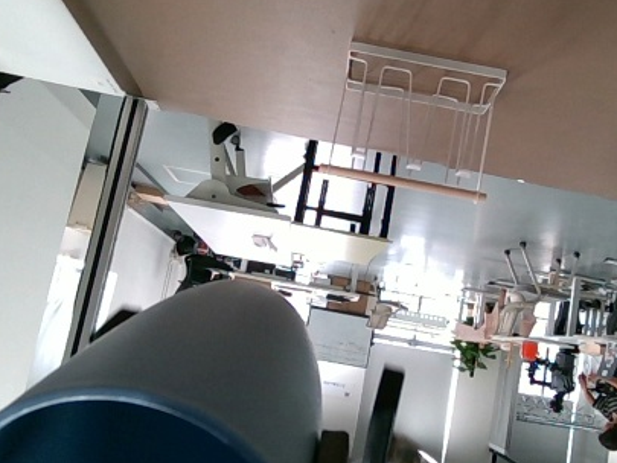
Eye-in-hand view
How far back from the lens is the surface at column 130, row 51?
about 41.3 inches
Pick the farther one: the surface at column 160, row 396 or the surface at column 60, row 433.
the surface at column 60, row 433
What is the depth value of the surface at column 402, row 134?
about 45.8 inches
